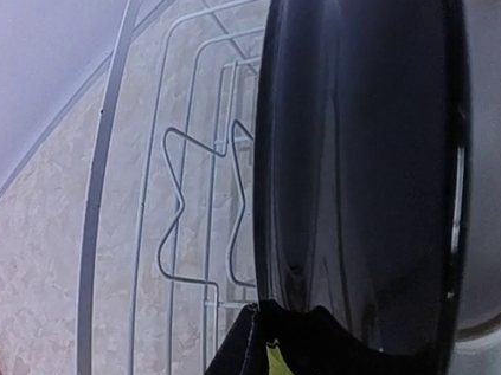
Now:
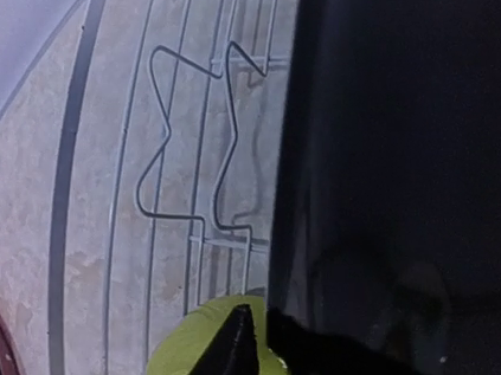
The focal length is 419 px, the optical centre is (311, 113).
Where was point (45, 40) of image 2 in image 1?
[56, 115]
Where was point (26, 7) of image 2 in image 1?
[39, 83]
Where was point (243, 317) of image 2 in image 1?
on the gripper
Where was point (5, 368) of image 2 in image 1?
out of view
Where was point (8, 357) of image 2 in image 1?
out of view
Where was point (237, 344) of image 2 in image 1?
on the gripper
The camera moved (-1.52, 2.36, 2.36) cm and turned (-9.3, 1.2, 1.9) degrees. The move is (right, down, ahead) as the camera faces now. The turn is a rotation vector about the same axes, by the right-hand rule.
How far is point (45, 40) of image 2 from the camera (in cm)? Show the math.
Same point in image 1: (56, 115)
Lens distortion: too large to triangulate
Estimated depth ~ 38.9 cm
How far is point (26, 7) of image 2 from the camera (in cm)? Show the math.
Same point in image 1: (39, 83)
Lens distortion: too large to triangulate
Estimated depth ~ 35.1 cm
